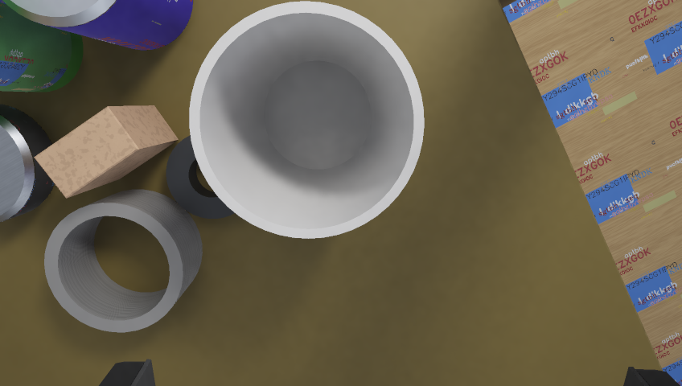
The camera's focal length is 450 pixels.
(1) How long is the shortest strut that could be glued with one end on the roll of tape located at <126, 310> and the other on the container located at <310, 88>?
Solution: ~77 mm
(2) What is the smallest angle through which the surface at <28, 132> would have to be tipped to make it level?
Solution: ~90°
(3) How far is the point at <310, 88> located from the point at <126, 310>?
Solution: ~213 mm
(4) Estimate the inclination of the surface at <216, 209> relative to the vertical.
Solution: ~90°
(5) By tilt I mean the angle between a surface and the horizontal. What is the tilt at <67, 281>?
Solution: ~90°
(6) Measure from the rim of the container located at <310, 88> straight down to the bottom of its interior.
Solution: ~142 mm
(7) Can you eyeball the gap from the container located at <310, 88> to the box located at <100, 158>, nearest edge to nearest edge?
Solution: ~56 mm
